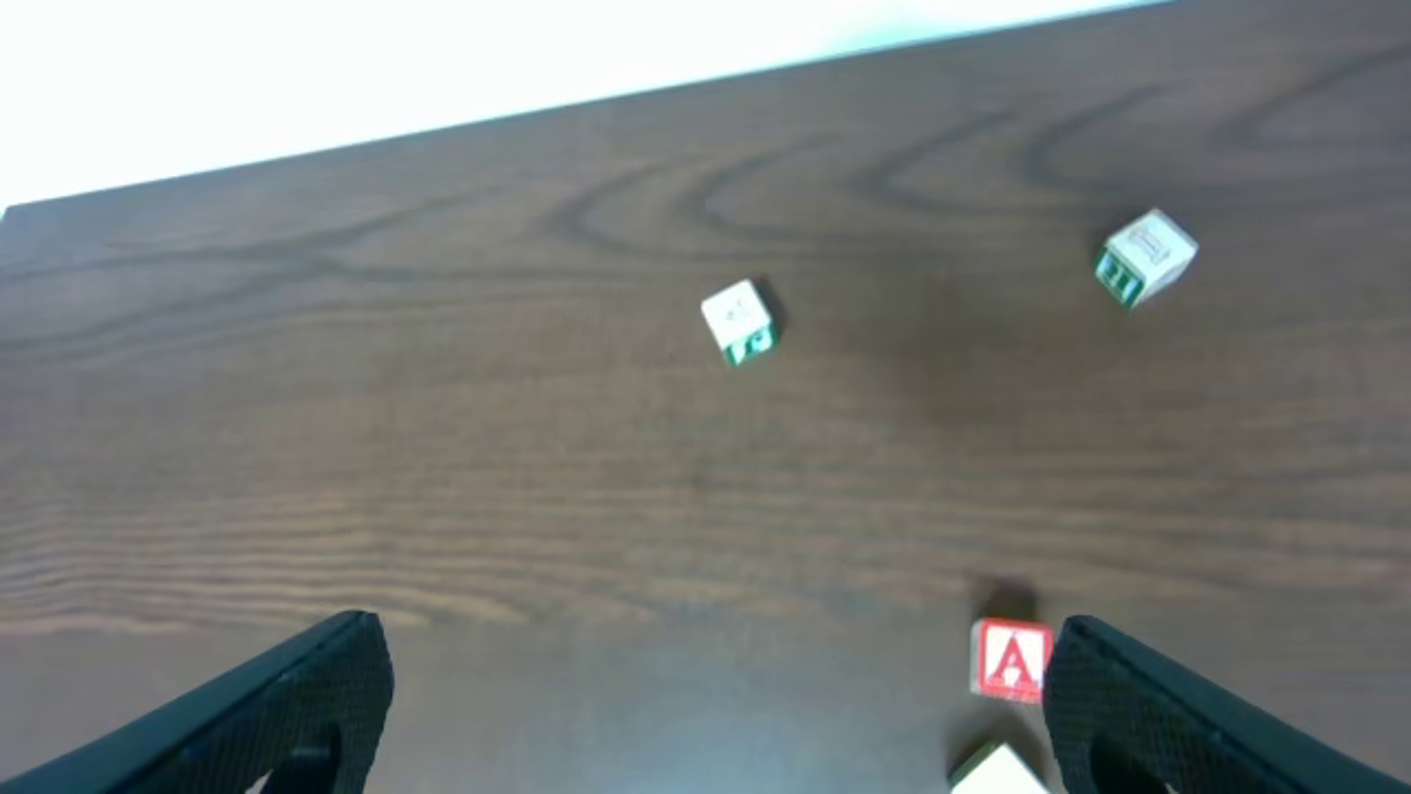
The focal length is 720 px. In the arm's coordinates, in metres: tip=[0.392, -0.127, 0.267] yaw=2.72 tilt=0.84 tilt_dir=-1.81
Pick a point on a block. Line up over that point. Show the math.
Block: pixel (1010, 642)
Spot straight below the gripper: (816, 670)
Offset right in the image ≈ 0.085 m
Offset up in the image ≈ 0.011 m
Image right, in the arm's axes = (cos(yaw), sin(yaw)) = (cos(2.72), sin(2.72)) = (-0.912, 0.409)
Image up, in the arm's axes = (-sin(yaw), cos(yaw)) = (-0.409, -0.912)
Move = offset right × image right + offset up × image up = 0.085 × (-0.912, 0.409) + 0.011 × (-0.409, -0.912) = (-0.082, 0.025) m
Target = tip + move = (0.392, -0.127) + (-0.082, 0.025) = (0.310, -0.102) m
Distance to move = √((-0.082)² + 0.025²) = 0.086 m
Lined up before moving (within 0.02 m)? 0.086 ≥ 0.02, so no
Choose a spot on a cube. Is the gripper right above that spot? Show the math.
Cube: pixel (1149, 252)
Spot straight below the gripper: (816, 670)
Offset right in the image ≈ 0.173 m
Offset up in the image ≈ 0.194 m
Image right, in the arm's axes = (cos(yaw), sin(yaw)) = (cos(2.72), sin(2.72)) = (-0.912, 0.409)
Image up, in the arm's axes = (-sin(yaw), cos(yaw)) = (-0.409, -0.912)
Move = offset right × image right + offset up × image up = 0.173 × (-0.912, 0.409) + 0.194 × (-0.409, -0.912) = (-0.237, -0.106) m
Target = tip + move = (0.392, -0.127) + (-0.237, -0.106) = (0.155, -0.233) m
Distance to move = √((-0.237)² + (-0.106)²) = 0.260 m
Lined up (within 0.02 m)? 0.260 ≥ 0.02, so no
